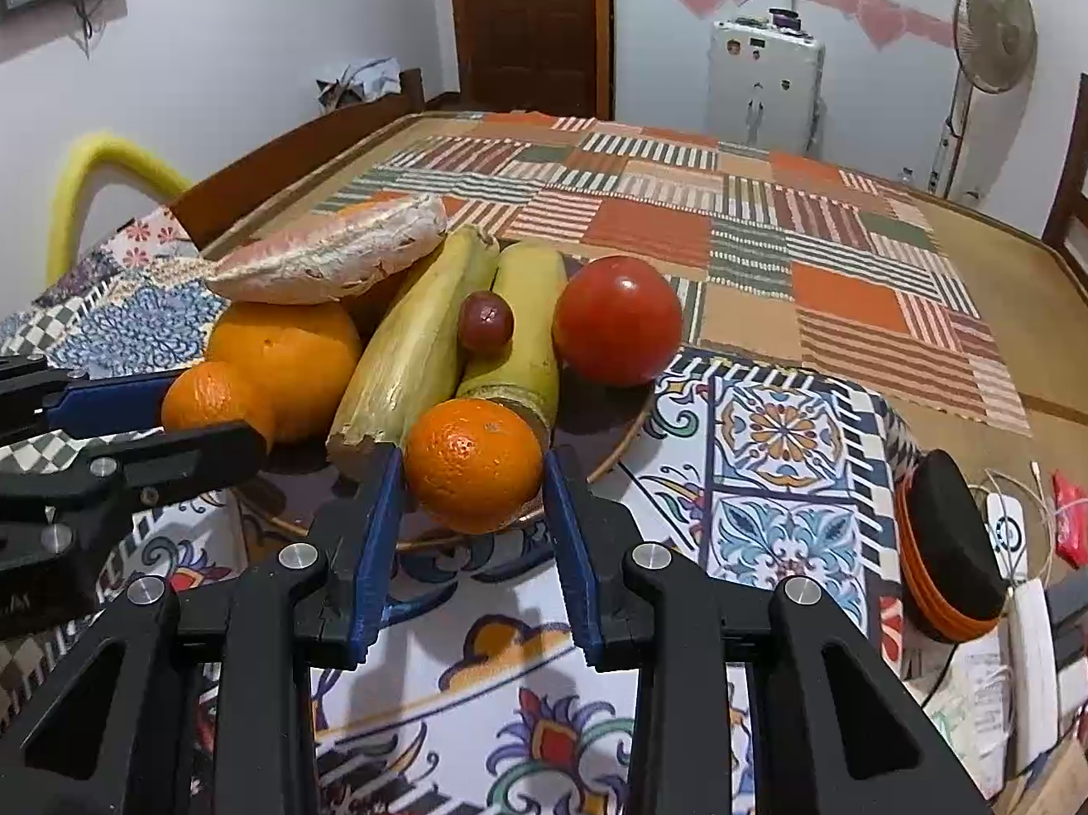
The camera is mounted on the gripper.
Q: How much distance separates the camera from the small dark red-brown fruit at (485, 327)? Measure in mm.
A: 172 mm
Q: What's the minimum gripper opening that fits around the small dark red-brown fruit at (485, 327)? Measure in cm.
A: 1.9 cm
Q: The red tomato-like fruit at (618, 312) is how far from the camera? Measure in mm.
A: 168 mm
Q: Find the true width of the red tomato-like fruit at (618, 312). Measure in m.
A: 0.046 m
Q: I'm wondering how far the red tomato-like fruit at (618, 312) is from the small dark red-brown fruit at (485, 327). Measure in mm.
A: 45 mm
